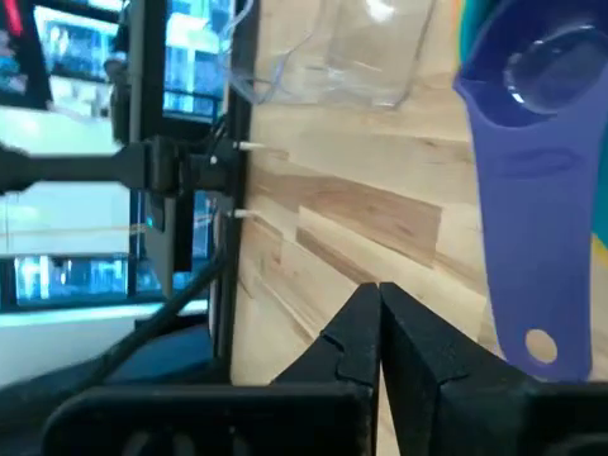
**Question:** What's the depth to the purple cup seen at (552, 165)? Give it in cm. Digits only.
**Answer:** 11.4

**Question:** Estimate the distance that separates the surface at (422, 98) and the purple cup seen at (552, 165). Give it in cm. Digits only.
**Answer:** 18.9

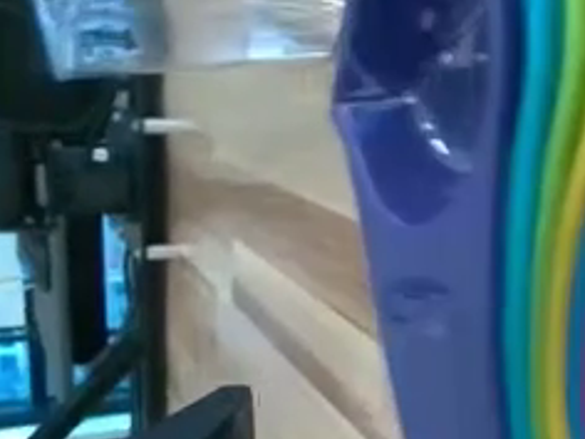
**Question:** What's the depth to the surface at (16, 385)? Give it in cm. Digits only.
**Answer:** 345.8

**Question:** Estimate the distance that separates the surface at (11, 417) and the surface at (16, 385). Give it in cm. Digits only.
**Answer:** 17.4

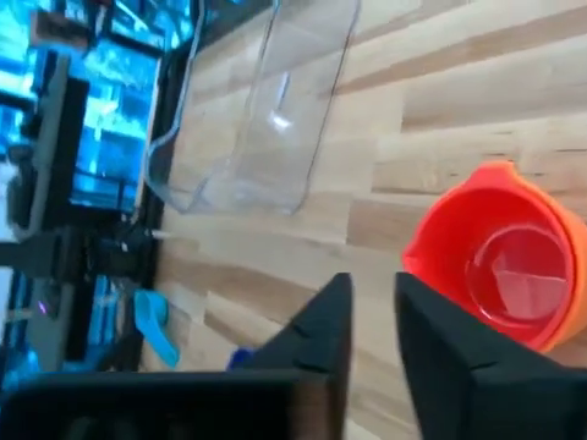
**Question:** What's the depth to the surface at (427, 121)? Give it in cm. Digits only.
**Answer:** 27.7

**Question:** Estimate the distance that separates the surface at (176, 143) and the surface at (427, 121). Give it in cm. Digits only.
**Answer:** 53.3

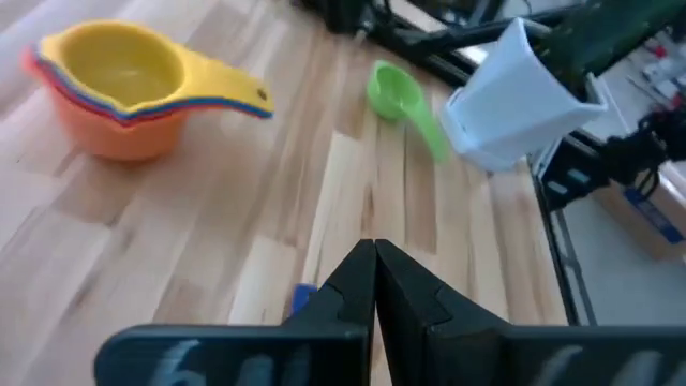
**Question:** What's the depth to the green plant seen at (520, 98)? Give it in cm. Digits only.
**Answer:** 37.7

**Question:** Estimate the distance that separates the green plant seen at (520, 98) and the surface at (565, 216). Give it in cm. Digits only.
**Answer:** 231.7

